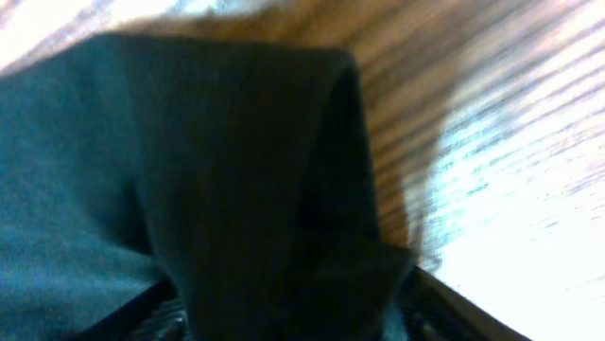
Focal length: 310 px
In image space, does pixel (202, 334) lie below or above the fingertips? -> below
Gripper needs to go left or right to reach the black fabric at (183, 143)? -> left
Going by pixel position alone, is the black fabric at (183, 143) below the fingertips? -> no
